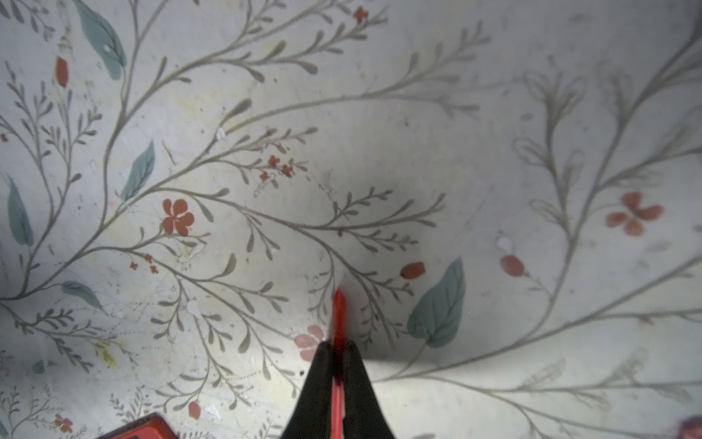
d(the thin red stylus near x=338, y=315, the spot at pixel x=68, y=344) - 15.2 centimeters
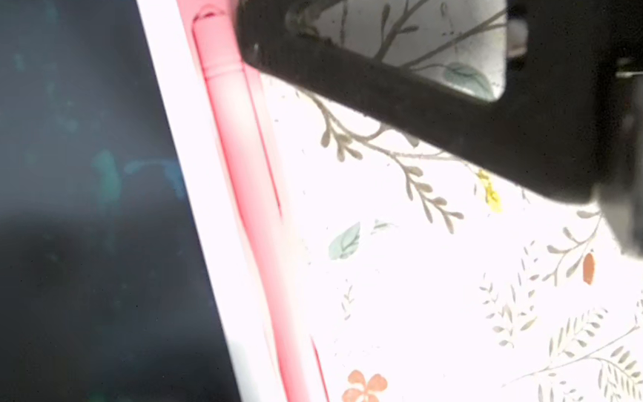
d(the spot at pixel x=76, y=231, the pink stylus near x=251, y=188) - 3.7 centimeters
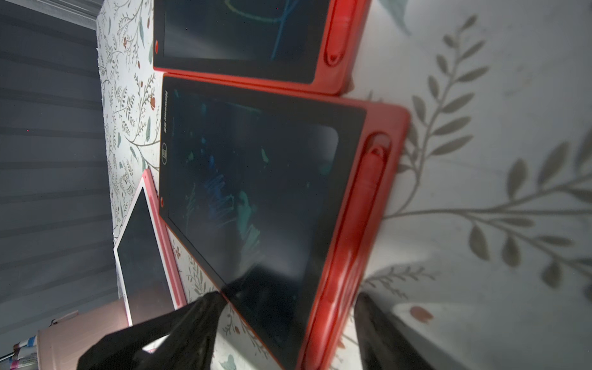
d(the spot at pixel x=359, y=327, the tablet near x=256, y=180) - 8.0 centimeters
